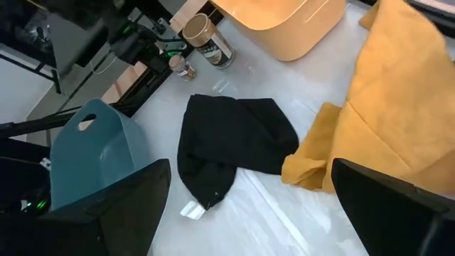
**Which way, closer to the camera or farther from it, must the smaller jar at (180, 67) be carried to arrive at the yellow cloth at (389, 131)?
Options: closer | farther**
closer

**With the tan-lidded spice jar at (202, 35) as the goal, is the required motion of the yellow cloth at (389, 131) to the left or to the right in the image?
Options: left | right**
left

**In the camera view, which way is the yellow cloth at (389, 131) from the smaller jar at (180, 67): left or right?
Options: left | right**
right

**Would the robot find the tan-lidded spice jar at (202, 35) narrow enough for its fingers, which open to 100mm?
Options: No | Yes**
Yes

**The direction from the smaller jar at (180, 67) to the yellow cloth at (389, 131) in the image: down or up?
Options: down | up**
down

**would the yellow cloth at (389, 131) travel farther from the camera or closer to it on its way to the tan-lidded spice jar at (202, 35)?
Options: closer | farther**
farther

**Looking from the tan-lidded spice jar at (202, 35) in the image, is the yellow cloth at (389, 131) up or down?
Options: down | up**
down

